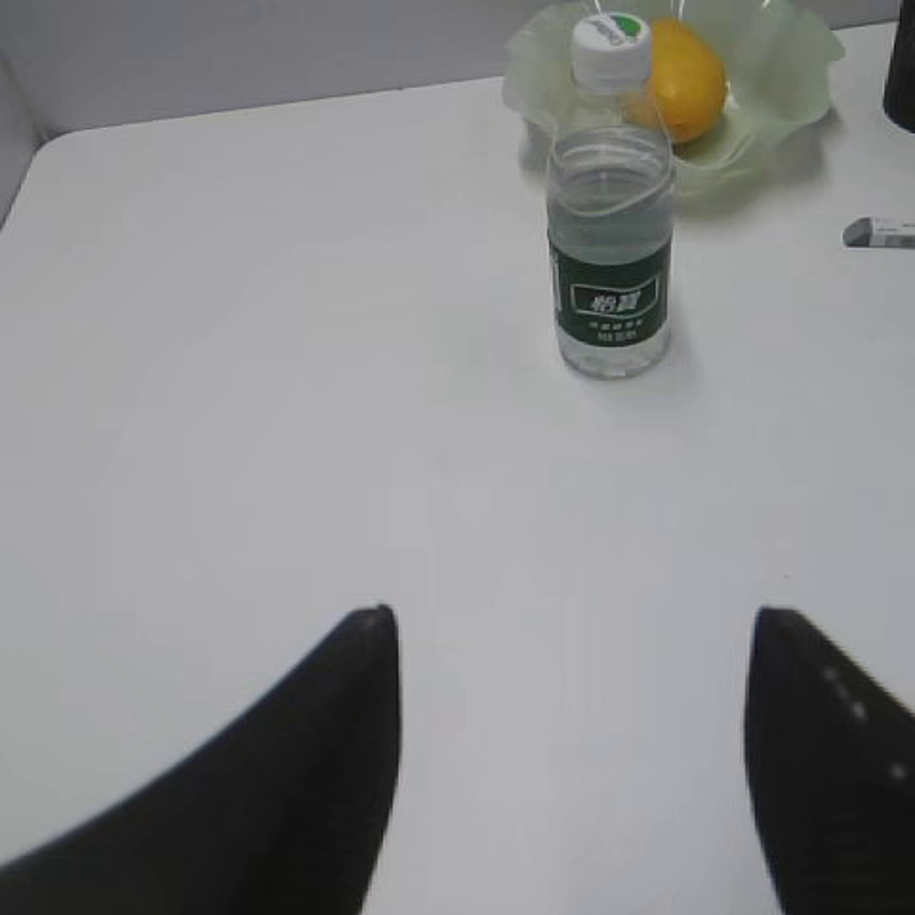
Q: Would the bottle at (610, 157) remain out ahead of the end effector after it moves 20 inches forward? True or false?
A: false
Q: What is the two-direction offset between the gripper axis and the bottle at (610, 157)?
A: right by 2.1 centimeters and up by 3.8 centimeters
